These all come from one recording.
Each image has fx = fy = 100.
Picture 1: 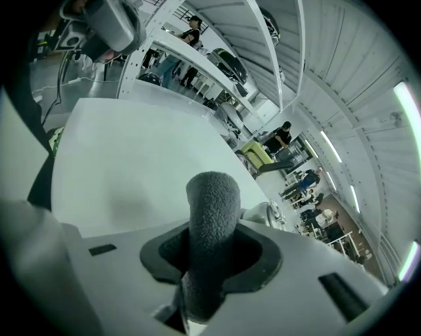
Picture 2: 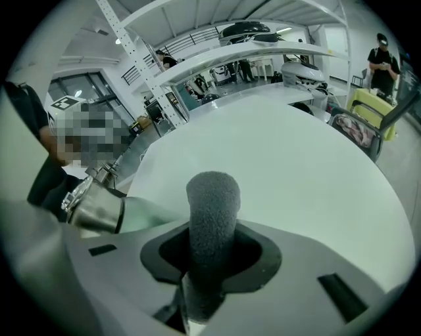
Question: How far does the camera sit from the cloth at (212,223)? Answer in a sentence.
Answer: The camera sees the cloth at (212,223) at a depth of 6.3 centimeters.

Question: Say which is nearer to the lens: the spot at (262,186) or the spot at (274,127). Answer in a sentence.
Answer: Of the spot at (262,186) and the spot at (274,127), the one in front from the camera's view is the spot at (262,186).

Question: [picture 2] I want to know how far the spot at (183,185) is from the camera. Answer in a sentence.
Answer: Along the camera's viewing axis, the spot at (183,185) is 20.2 centimeters out.

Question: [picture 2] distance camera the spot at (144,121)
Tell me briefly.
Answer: The camera depth at the spot at (144,121) is 356.7 centimeters.

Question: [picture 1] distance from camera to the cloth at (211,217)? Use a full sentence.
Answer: The distance from the camera to the cloth at (211,217) comes out to 6.8 centimeters.

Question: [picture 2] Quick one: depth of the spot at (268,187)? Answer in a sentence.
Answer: The spot at (268,187) has a depth from the camera of 13.3 centimeters.

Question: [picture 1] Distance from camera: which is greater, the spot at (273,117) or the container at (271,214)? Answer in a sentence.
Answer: Between the container at (271,214) and the spot at (273,117), the one that lies farther from the camera is the spot at (273,117).

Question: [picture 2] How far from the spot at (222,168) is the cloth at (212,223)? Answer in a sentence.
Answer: The distance of the cloth at (212,223) from the spot at (222,168) is about 13.5 centimeters.

